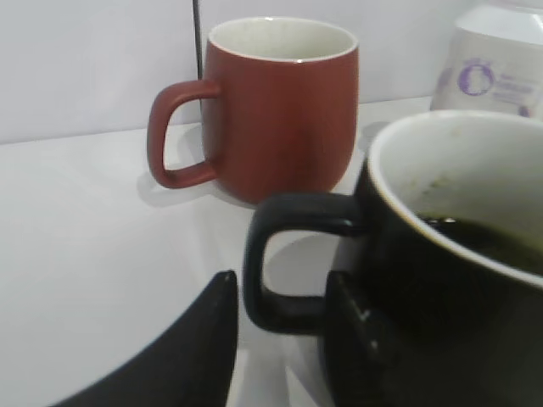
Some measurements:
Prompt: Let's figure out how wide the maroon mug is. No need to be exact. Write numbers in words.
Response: Eleven centimetres

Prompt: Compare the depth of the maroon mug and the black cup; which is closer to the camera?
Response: The black cup

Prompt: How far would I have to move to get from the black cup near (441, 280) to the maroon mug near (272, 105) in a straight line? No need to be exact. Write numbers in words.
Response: Thirteen centimetres

